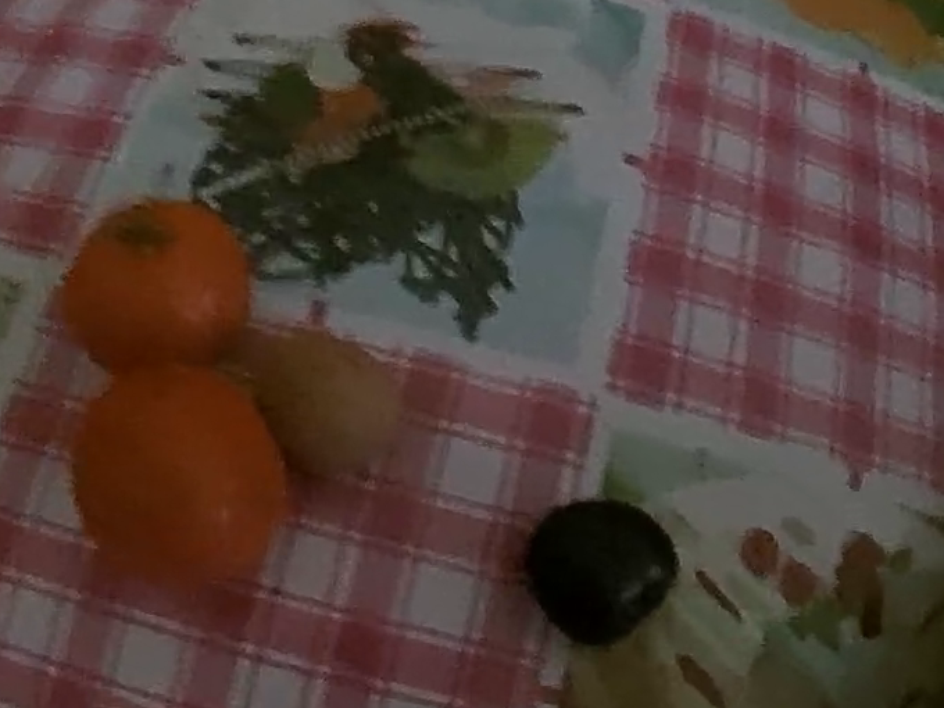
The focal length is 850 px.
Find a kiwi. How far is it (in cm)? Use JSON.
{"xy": [333, 400], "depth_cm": 15.0}
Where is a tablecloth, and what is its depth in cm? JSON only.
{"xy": [821, 213], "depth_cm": 20.2}
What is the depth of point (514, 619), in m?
0.17
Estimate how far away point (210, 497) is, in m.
0.13
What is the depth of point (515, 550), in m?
0.17
